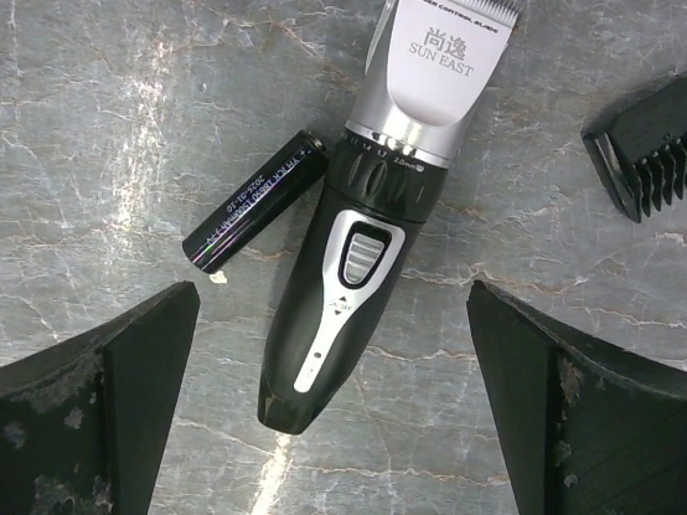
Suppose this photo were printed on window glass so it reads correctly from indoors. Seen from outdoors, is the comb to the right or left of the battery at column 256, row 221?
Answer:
left
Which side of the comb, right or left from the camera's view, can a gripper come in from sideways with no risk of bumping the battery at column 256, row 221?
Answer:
right
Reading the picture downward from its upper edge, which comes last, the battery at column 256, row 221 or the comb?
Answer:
the battery
